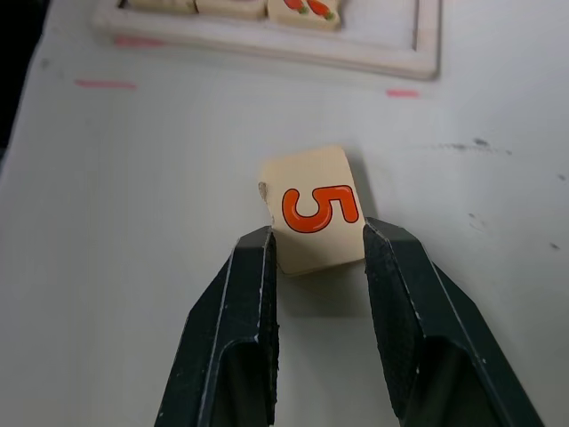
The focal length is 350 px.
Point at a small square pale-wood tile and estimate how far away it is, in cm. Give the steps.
Position in the image: (311, 210)
Edge pixels: (299, 152), (327, 267)
Apparent span = √((327 - 299)² + (267 - 152)²) = 118 px
Physical span ≈ 3.6 cm
Distance from the camera = focal length × physical span / apparent span = 350 × 3.6 / 118 = 10.7 cm
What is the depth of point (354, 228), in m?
0.099
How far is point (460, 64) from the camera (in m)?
0.125
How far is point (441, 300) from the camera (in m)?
0.064
